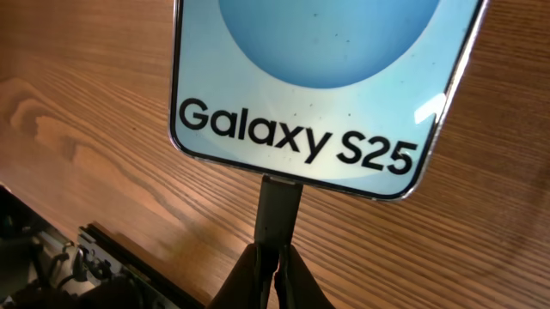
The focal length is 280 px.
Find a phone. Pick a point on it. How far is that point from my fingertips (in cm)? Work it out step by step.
Where the fingertips would meet: at (271, 256), depth ≈ 9.5 cm
Phone: at (315, 80), depth ≈ 6.6 cm
Ahead = object depth - fingertip depth = 6.6 - 9.5 = -2.9 cm
Right of the fingertips ≈ 1.1 cm
Down from the fingertips ≈ -5.2 cm
Total distance = sqrt(ahead^2 + right^2 + down^2) = sqrt((-2.9)^2 + 1.1^2 + (-5.2)^2) = 6.1 cm
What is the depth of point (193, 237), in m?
0.357
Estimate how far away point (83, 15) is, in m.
0.417
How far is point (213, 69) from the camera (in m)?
0.069
